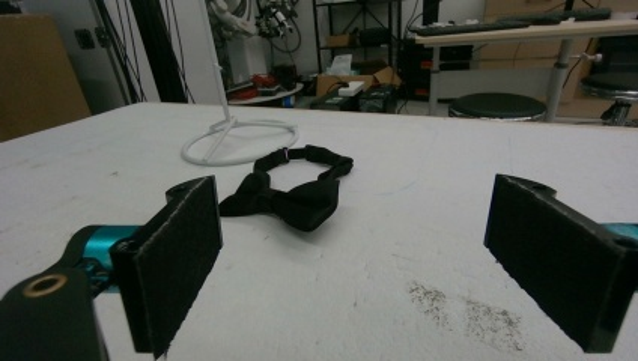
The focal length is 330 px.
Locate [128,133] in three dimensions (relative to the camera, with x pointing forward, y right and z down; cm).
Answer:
(47.6, -27.8, -6.9)

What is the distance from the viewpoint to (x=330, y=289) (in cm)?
17.5

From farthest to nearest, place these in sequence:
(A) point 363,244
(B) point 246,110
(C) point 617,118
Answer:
(C) point 617,118 > (B) point 246,110 > (A) point 363,244

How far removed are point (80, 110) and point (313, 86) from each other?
6.663 ft

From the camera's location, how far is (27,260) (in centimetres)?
21.9

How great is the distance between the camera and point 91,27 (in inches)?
78.09

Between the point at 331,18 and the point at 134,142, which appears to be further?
the point at 331,18

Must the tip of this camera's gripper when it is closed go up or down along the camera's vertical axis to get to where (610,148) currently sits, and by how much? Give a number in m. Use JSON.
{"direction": "up", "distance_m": 0.036}

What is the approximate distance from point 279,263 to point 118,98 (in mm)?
2455

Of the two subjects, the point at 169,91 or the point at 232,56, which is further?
the point at 232,56

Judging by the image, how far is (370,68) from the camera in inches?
112.71

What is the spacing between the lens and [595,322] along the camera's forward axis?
0.064 metres

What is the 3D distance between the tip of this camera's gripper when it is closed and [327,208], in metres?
0.097

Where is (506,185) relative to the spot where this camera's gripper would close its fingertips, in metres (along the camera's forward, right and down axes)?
(-0.021, 0.044, -0.005)

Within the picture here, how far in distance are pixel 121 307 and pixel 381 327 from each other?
140mm

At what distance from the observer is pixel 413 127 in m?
0.391

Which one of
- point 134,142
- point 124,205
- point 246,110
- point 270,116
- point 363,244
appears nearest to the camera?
point 363,244

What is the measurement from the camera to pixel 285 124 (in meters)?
0.420

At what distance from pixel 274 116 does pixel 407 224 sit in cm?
32.2

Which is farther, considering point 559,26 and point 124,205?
point 559,26

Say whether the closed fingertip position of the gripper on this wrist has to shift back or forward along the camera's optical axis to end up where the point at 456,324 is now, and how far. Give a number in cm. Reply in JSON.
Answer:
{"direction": "forward", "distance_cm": 3.7}

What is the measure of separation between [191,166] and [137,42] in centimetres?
133.8

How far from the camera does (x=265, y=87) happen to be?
315.3 cm

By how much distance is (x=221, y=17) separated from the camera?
2.791 meters

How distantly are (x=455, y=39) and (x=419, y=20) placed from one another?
6.148 feet

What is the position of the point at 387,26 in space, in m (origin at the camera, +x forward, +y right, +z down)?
(3.086, 0.652, -1.457)

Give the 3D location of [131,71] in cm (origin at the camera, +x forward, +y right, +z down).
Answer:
(142.6, -82.0, -47.7)
